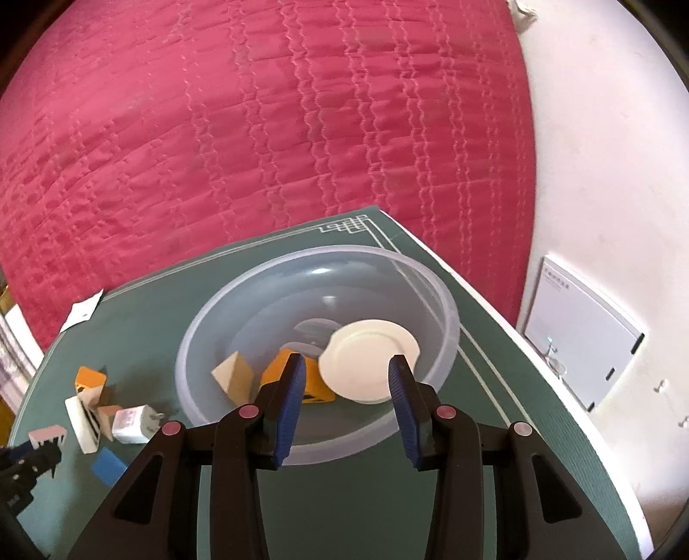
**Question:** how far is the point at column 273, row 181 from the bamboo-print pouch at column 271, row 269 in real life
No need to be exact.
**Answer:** Not in this picture.

**Question:** how far away is the point at column 481, row 328 from the camera in this shot
No need to be exact.
**Answer:** 0.20m.

**Question:** Is a tan wooden block visible? Return a boolean.
**Answer:** True

**Question:** Tell me if the point at column 125, row 275 is beyond 0.8m from the camera. Return a boolean.
**Answer:** False

**Question:** Let me know the depth of the white disc. No need to be exact.
**Answer:** 0.16m.

**Question:** Locate an orange block and estimate the distance from the camera (m).
**Answer:** column 272, row 369, 0.17m

